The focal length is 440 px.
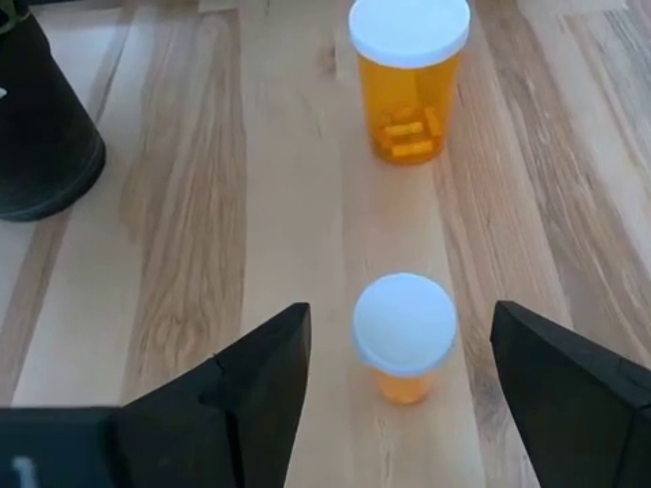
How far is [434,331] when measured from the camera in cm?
10.7

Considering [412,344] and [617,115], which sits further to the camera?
[617,115]

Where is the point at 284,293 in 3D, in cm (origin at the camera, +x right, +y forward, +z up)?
(-1.7, 18.8, -2.1)

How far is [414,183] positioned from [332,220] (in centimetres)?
4.2

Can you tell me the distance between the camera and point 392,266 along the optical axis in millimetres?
186

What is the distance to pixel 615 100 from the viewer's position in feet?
0.692

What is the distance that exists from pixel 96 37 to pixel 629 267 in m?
0.339

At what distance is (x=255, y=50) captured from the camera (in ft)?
0.892

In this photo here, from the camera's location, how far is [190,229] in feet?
0.696

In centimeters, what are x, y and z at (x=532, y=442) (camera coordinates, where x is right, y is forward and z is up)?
(4.1, 8.2, -3.9)

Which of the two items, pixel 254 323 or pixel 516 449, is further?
pixel 254 323

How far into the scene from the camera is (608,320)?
15.9 cm

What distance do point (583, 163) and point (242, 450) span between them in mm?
199

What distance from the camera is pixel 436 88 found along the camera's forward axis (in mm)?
173

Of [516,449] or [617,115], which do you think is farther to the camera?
[617,115]

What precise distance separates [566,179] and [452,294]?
80 millimetres

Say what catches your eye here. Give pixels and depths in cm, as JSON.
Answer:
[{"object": "dark pot", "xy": [4, 122], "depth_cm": 18.0}, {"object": "white cap", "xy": [403, 338], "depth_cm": 10.8}]

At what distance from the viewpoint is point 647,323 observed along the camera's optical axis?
15.6cm
